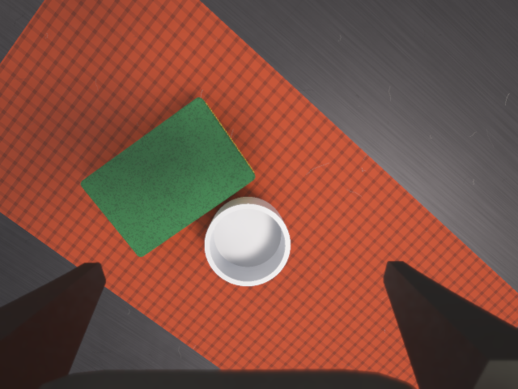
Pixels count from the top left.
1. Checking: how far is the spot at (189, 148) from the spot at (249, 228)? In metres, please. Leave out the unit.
0.079
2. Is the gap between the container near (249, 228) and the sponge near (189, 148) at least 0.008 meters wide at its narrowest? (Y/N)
N
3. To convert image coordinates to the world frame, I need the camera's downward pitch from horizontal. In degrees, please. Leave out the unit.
80
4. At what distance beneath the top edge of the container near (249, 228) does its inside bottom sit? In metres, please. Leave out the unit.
0.026
